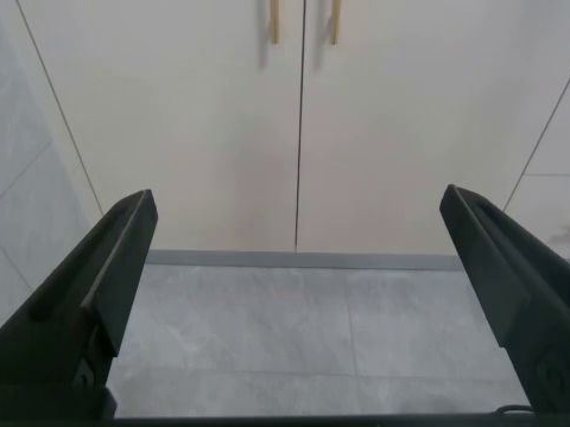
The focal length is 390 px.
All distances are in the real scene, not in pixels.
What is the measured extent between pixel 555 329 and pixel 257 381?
2.532ft

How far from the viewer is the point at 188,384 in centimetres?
76.2

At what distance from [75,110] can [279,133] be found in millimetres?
343

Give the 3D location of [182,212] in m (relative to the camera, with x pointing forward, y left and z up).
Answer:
(0.786, 0.213, 0.002)

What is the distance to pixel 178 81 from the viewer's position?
0.591m

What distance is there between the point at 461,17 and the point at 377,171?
27.5cm

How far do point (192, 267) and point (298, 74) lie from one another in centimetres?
58.0

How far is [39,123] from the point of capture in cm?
61.9

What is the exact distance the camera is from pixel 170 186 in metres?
0.738

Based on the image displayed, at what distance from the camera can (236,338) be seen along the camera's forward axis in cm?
84.0

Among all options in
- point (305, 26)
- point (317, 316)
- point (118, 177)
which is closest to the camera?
point (305, 26)

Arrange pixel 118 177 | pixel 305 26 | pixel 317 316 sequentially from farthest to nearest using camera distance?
pixel 317 316, pixel 118 177, pixel 305 26

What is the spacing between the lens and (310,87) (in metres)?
0.600

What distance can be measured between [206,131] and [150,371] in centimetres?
50.8

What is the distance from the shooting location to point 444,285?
0.942 meters

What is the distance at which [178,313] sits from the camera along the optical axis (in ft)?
2.884

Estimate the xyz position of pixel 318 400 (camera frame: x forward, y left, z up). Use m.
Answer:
(0.744, -0.065, -0.364)

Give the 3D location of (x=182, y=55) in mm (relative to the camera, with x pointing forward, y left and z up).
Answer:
(564, 153, 236)

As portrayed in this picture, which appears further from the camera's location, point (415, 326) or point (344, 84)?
point (415, 326)

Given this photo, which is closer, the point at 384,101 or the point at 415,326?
the point at 384,101

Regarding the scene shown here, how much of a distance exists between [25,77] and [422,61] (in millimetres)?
606

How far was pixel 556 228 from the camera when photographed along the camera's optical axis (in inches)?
32.06

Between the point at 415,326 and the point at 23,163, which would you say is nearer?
the point at 23,163
